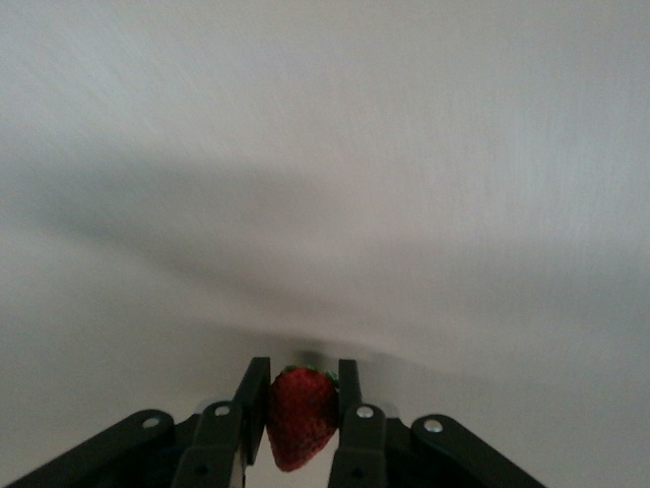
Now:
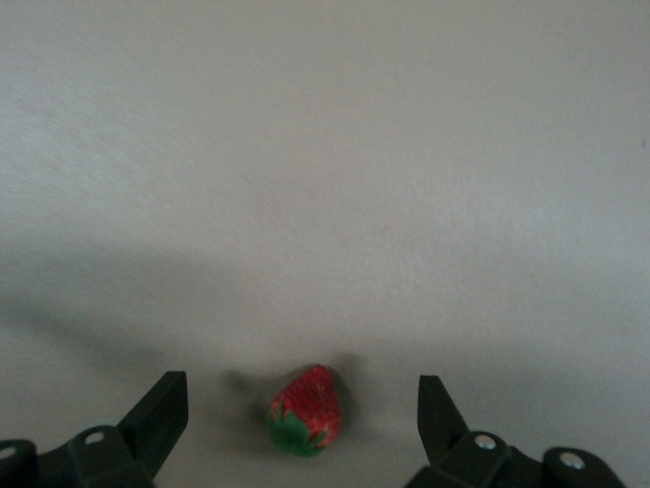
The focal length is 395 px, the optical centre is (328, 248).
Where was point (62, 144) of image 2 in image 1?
[170, 54]
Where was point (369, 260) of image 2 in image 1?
[517, 168]
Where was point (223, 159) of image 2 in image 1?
[345, 54]
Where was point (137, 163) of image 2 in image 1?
[250, 68]
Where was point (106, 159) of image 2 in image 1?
[216, 66]
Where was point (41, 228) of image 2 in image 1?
[161, 150]
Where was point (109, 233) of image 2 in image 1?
[228, 151]
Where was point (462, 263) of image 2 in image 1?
[636, 166]
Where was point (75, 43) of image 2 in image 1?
out of view
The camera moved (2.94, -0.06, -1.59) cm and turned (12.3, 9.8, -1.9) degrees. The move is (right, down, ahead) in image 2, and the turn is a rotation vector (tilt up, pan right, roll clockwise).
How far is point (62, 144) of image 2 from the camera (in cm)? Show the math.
Match in image 1: (170, 54)
Lens distortion: small
Corrected for the turn = (170, 54) rotated by (-12.3, -9.8, 1.9) degrees = (108, 133)
Disparity in x = 108 − 62 = 46 px
Pixels from centre = 108 − 328 = -220 px
Depth = (focal length × move right − pixels from centre × move ahead) / disparity = (395 × 2.94 − (-220) × (-1.59)) / 46 = (1161.3 − 349.8) / 46 = 811.5 / 46 = 17.6 cm
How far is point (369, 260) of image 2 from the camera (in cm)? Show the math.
Match in image 1: (517, 168)
Lens distortion: small
Corrected for the turn = (517, 168) rotated by (-12.3, -9.8, 1.9) degrees = (438, 261)
Disparity in x = 438 − 369 = 69 px
Pixels from centre = 438 − 328 = 110 px
Depth = (focal length × move right − pixels from centre × move ahead) / disparity = (395 × 2.94 − 110 × (-1.59)) / 69 = (1161.3 − (-174.9)) / 69 = 1336.2 / 69 = 19.4 cm
